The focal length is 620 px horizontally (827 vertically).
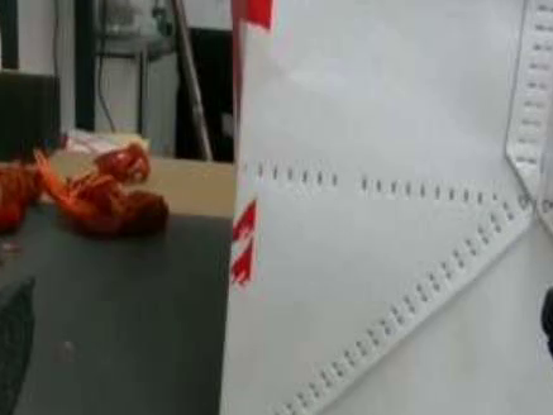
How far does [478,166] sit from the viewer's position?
19.5 cm

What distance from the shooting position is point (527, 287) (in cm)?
19.9

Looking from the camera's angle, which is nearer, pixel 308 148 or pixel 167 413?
pixel 308 148

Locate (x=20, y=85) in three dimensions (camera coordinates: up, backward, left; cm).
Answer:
(10.3, -68.3, 29.0)

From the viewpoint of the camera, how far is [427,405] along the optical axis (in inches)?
8.01

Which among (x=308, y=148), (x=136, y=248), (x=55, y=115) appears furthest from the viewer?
(x=55, y=115)

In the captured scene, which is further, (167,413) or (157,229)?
(157,229)

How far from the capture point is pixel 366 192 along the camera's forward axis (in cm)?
19.7

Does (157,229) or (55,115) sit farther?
(55,115)

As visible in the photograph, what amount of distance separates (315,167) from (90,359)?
0.17 meters

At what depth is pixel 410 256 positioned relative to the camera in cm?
19.9

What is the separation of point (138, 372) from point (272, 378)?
123 mm

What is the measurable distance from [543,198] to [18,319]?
158mm

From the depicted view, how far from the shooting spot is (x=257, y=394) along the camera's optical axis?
0.21 m

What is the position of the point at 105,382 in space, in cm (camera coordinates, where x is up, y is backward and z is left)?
(-6.5, -29.3, 8.5)

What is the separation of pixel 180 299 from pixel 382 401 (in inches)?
8.40

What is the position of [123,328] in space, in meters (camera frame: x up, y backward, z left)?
(-0.053, -0.349, 0.090)

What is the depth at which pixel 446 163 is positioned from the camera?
0.641ft

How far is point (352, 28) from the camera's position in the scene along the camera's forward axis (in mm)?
191

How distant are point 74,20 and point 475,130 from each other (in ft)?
3.79

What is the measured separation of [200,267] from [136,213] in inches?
3.11

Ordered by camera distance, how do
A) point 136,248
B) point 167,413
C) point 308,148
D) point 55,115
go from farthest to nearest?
point 55,115 → point 136,248 → point 167,413 → point 308,148

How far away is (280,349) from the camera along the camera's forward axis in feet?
0.67
